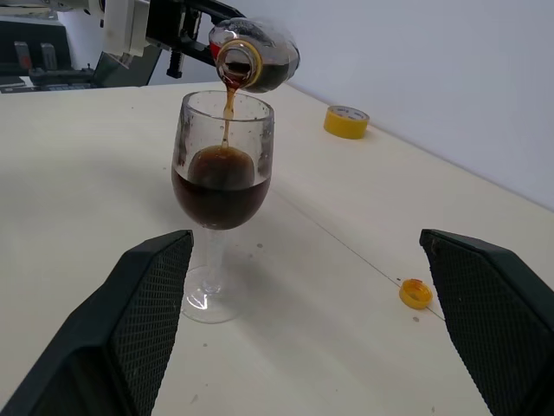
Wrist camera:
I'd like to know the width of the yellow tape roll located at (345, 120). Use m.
0.084

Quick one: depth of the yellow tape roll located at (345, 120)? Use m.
0.667

